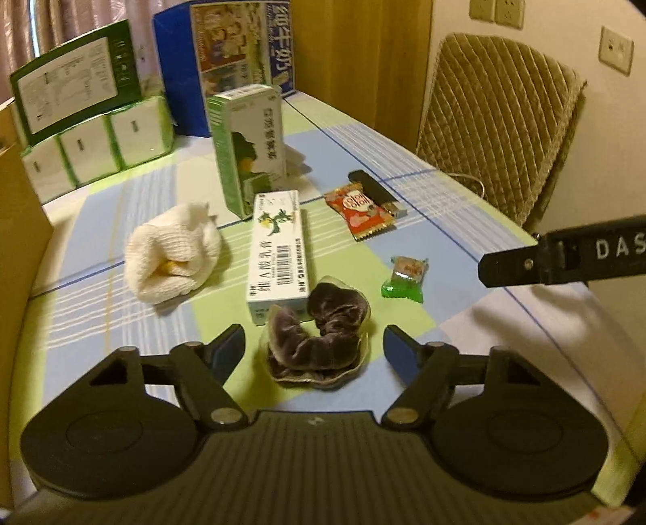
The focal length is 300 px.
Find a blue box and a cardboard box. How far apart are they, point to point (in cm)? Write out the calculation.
Blue box: at (214, 48), depth ≈ 36.4 cm
Cardboard box: at (277, 279), depth ≈ 19.1 cm
Difference in the image plane ≈ 35.9 cm
Depth difference = 36.4 - 19.1 = 17.3 cm
Distance = sqrt(difference in the image plane^2 + depth difference^2) = sqrt(35.9^2 + 17.3^2) = 39.9 cm
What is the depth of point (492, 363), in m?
0.076
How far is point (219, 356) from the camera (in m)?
0.110
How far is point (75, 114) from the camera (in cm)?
28.9
